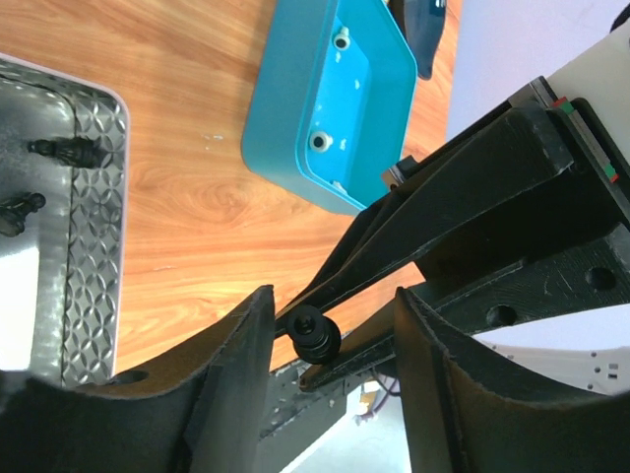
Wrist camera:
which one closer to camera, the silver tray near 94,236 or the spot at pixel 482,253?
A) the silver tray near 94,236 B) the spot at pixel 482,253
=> B
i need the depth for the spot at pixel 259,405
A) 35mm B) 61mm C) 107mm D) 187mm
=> C
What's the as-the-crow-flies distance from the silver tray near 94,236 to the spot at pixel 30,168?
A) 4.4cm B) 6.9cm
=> A
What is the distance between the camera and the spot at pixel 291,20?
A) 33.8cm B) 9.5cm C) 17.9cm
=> A
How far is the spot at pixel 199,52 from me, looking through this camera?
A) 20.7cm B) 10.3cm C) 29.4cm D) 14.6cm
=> C
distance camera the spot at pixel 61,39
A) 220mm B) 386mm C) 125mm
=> A
